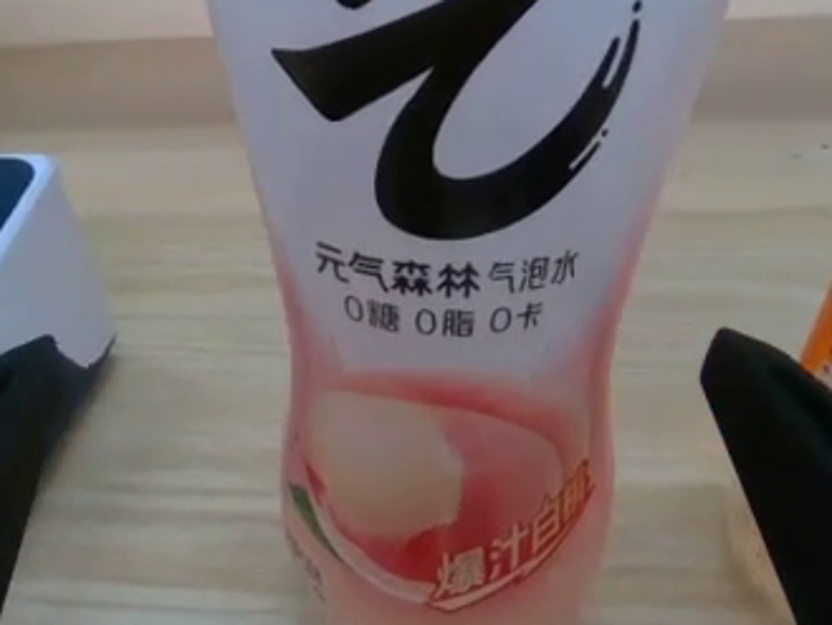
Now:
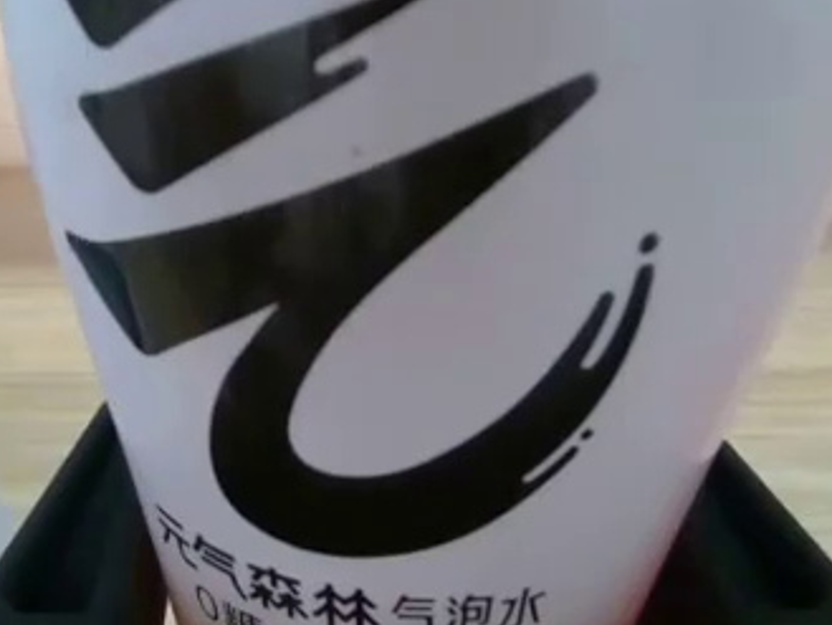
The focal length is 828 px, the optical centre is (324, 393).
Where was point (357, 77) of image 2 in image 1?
out of view
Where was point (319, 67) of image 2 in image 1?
out of view
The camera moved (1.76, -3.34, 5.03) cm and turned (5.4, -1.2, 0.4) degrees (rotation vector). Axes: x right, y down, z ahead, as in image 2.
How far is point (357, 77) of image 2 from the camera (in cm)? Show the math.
Match in image 1: out of view, so can't triangulate
Estimated depth ≈ 4.9 cm
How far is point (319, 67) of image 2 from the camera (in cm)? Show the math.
Match in image 1: out of view, so can't triangulate
Estimated depth ≈ 4.9 cm
